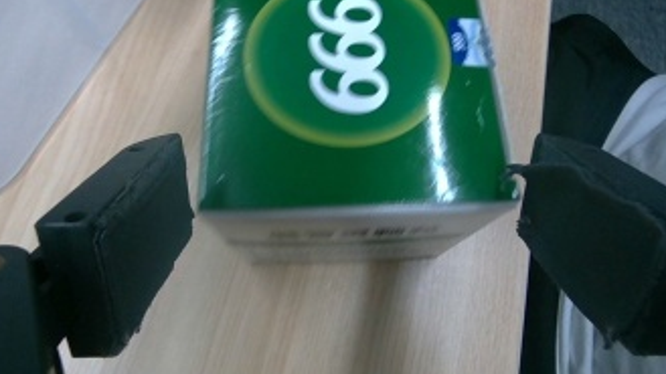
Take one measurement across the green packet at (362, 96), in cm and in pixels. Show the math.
True span: about 8.0 cm
Opposite edges: (207, 96), (498, 96)
Span in pixels = 498 - 207 = 291 px
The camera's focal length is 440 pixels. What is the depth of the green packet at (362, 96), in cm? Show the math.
Distance = focal length * true span / span in pixels = 440 * 8.0 / 291 = 12.1 cm
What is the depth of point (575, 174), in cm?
8.1
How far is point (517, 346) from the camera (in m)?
0.16
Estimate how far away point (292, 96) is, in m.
0.12
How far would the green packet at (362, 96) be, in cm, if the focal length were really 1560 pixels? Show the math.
Distance = focal length * true span / span in pixels = 1560 * 8.0 / 291 = 42.9 cm
